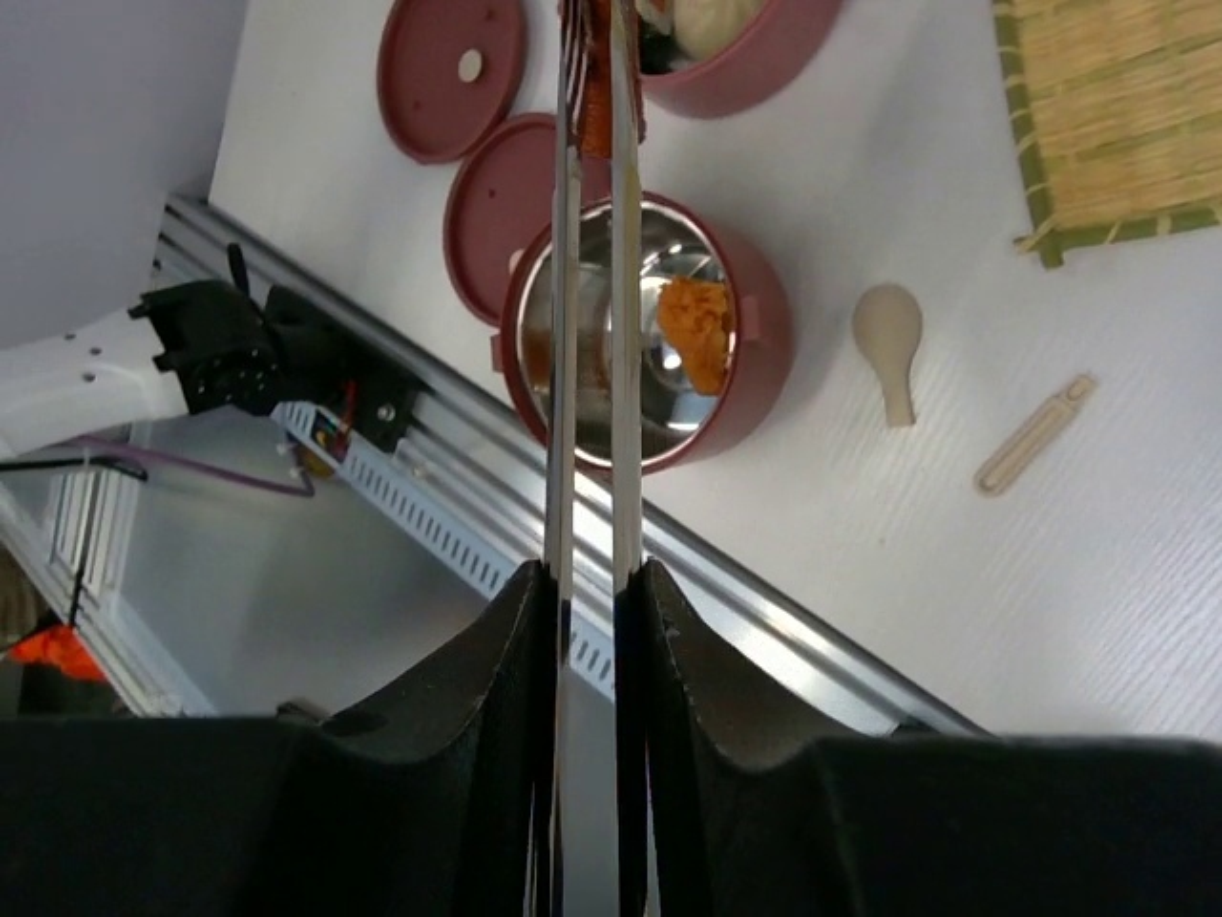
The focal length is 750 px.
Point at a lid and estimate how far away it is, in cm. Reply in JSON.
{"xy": [451, 58], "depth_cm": 53.5}
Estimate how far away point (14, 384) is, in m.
0.454
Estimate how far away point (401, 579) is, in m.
0.622
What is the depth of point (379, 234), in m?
0.603
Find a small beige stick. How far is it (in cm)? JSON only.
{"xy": [999, 472], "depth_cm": 37.6}
